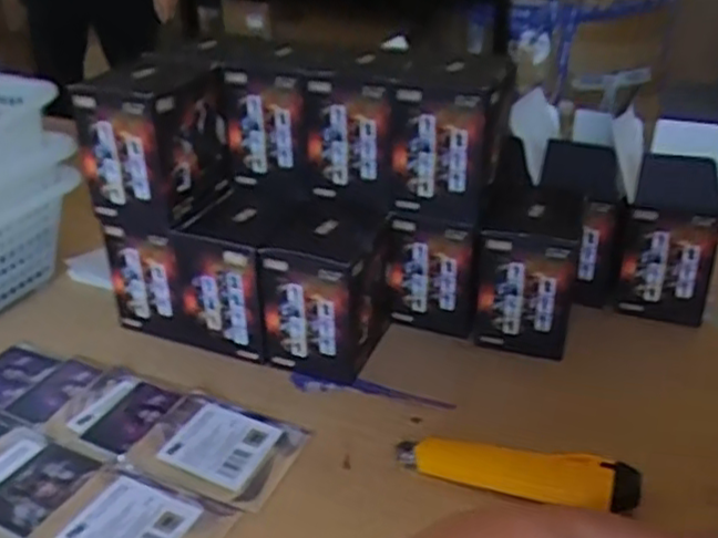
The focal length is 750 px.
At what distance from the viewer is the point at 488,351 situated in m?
0.61

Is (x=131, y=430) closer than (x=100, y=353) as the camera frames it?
Yes

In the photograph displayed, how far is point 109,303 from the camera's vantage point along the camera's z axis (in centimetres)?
65.7

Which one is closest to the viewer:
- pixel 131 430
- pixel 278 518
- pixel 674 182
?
pixel 278 518

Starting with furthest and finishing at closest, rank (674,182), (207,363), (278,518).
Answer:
(674,182) → (207,363) → (278,518)

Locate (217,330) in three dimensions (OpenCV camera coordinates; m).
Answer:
(-0.112, 0.049, 0.595)

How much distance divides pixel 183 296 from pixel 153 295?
3.1 centimetres

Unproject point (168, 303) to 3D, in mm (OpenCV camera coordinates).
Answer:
(-153, 28, 604)

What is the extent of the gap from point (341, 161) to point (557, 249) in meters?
0.18

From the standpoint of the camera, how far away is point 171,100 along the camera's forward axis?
1.767ft

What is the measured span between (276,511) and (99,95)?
0.31 meters

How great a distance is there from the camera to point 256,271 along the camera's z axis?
1.805 feet

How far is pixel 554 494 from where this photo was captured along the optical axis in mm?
461

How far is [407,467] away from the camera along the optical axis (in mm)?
496

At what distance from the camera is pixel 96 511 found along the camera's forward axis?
1.509 ft

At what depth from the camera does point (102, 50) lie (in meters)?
2.27

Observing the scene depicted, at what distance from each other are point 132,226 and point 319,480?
24.5cm

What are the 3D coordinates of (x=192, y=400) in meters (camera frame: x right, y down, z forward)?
(-0.123, 0.096, 0.551)

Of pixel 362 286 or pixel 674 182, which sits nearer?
pixel 362 286

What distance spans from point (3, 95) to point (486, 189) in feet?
1.42

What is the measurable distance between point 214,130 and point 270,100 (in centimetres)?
5.4

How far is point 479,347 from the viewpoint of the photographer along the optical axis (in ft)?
2.01

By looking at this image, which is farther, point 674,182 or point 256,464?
point 674,182
